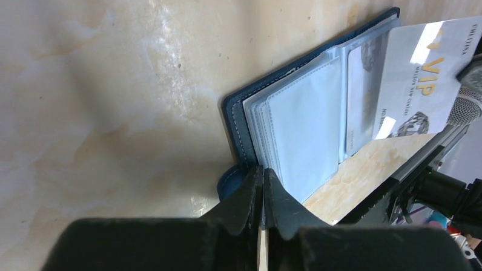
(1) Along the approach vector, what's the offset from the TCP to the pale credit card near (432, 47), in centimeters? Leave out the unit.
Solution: 6.6
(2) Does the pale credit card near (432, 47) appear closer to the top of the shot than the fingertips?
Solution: yes
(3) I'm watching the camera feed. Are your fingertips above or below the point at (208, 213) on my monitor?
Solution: above
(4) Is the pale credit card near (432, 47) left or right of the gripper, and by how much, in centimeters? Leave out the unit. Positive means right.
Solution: +10.6
